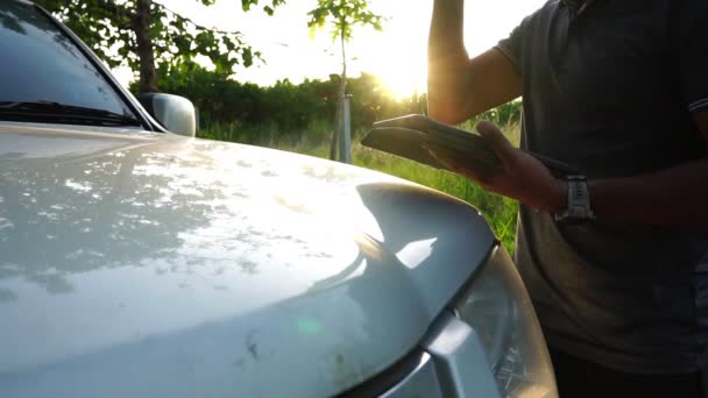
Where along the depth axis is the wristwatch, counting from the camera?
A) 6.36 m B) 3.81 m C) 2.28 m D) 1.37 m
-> D
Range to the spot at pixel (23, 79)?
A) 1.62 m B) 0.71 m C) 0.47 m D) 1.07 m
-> A
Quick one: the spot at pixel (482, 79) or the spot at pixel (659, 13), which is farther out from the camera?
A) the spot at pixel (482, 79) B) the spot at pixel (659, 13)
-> A
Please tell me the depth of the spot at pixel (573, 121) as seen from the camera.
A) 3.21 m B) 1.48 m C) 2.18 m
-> B
